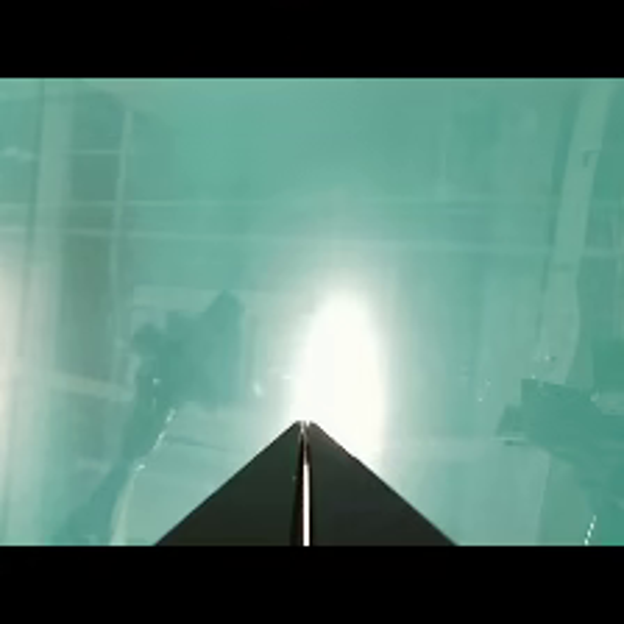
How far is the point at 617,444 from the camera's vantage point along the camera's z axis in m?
0.328

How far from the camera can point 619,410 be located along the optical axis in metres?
0.328

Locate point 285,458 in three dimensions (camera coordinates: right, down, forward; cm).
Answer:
(0.3, 2.5, 14.2)

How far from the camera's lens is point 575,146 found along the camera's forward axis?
13.34 inches

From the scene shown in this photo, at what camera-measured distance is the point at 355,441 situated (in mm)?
388

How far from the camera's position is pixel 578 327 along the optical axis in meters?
0.337

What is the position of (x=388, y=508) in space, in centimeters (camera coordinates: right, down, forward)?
(2.2, 3.0, 11.8)

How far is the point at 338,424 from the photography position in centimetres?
39.3

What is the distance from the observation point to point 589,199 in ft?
1.100

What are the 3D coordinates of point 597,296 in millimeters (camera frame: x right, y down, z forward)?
(170, -26, 333)

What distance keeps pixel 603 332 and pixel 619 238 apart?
1.93 inches

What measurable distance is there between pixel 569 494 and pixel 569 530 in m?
0.019

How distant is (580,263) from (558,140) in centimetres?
6.7

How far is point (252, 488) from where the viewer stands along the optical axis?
12.6cm

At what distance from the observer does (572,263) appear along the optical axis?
33.9 centimetres
